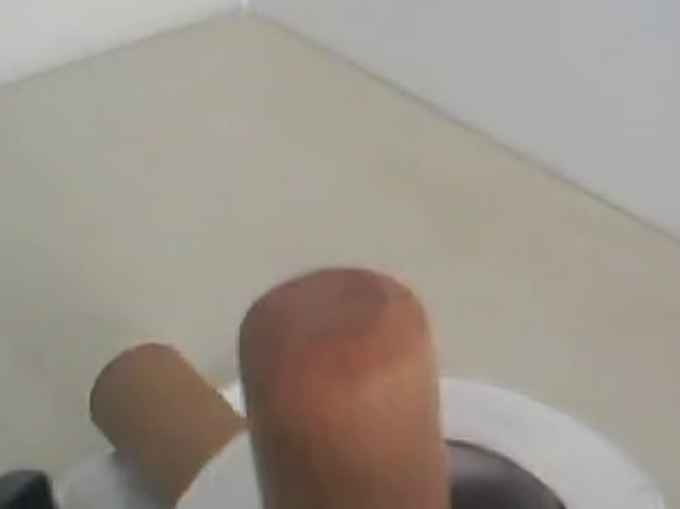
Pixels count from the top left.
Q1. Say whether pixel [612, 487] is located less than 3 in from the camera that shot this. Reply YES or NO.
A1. NO

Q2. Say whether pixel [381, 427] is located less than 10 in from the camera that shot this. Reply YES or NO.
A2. YES

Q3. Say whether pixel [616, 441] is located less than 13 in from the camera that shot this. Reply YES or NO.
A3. NO

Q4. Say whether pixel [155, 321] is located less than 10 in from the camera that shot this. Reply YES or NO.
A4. NO

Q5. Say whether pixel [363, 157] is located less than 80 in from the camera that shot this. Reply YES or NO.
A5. YES

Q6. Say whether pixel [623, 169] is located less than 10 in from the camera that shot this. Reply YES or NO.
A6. NO

